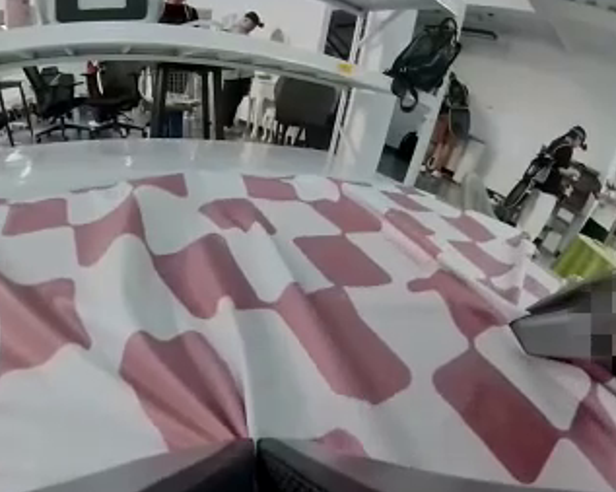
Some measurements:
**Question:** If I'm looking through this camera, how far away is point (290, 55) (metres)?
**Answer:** roughly 0.826 m

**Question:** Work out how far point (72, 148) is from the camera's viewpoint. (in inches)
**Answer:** roughly 34.7 in

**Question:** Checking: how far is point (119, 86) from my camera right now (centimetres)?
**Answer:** roughly 289.0 cm

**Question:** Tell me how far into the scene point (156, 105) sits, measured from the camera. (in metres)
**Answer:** roughly 1.611 m

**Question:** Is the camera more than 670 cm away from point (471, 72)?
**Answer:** nope

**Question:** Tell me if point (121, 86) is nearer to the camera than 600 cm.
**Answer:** yep

